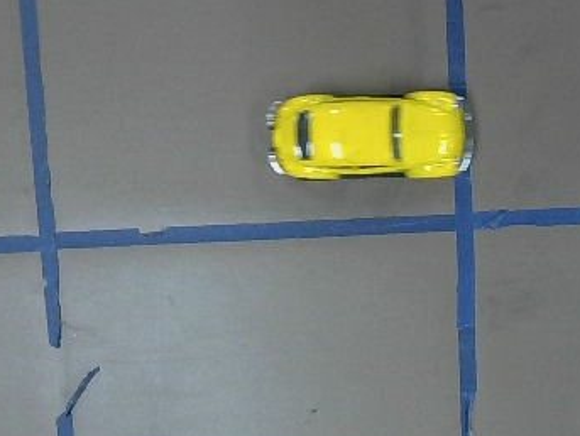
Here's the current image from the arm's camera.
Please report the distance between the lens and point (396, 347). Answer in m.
0.461m

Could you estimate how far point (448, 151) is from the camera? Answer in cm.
42.7cm

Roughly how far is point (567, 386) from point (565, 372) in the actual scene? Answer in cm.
0.8cm

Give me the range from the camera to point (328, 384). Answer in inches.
18.4in

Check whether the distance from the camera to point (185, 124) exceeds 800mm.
No

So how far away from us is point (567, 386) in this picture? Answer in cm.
44.6cm

